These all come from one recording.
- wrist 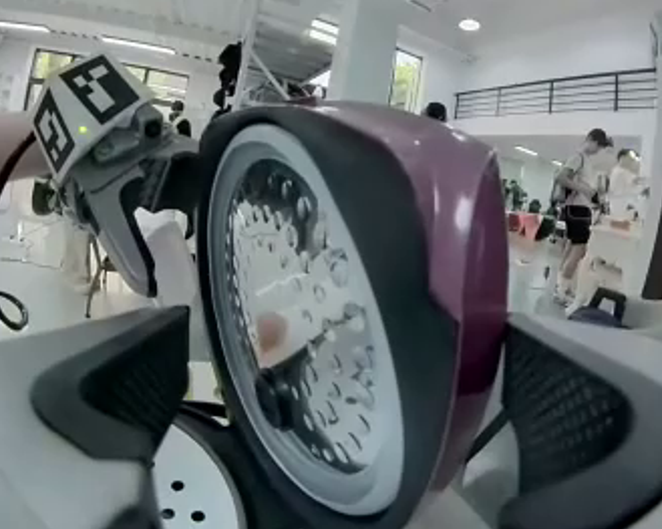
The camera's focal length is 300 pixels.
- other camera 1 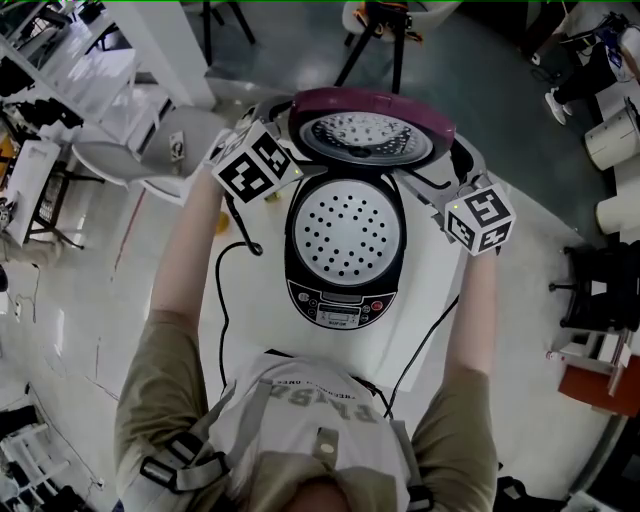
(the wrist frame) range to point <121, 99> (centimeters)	18.6
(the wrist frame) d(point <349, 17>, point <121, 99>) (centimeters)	142.2
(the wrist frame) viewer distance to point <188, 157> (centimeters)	25.5
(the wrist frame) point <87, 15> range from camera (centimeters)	263.6
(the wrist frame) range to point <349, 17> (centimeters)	111.5
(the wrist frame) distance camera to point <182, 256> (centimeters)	109.7
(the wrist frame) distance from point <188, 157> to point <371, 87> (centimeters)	123.4
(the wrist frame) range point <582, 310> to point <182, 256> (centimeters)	147.8
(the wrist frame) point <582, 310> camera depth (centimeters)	94.5
